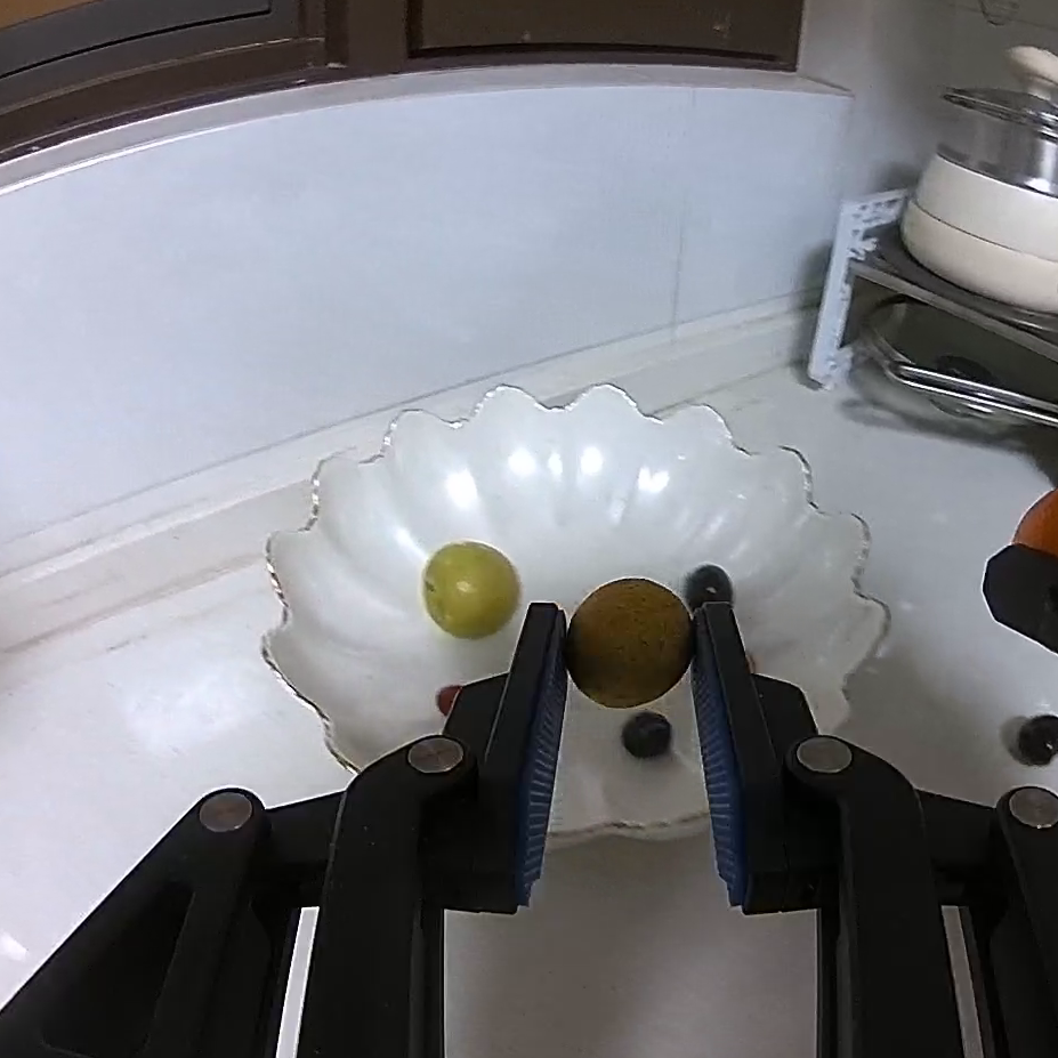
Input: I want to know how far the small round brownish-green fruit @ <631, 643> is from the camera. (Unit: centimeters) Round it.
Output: 11 centimeters
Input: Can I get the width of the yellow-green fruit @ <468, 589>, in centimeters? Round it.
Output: 5 centimeters
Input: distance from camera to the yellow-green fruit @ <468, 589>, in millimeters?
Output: 318 millimeters
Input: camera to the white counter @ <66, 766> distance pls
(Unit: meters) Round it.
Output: 0.24 meters
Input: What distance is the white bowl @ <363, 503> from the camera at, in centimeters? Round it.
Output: 36 centimeters
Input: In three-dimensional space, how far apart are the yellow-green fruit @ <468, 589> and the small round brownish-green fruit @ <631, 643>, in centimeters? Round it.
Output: 22 centimeters
